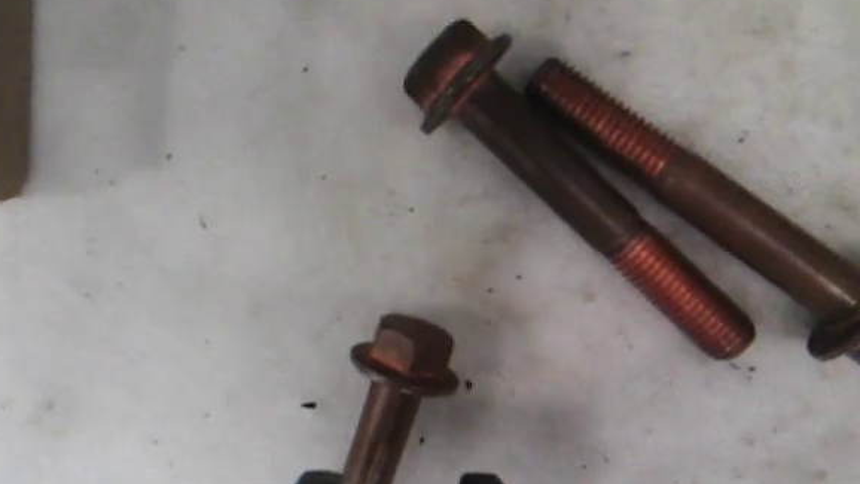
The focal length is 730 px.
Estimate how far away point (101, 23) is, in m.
0.14
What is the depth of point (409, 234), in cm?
13.6
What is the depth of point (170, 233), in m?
0.14
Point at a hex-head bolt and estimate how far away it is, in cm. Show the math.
Pixel: (454, 82)
Opposite edges: (432, 44), (659, 310)
Apparent size = √((659 − 432)² + (310 − 44)²) = 350 px
True size ≈ 5.8 cm
Depth = focal length × true size / apparent size = 730 × 5.8 / 350 = 12.1 cm
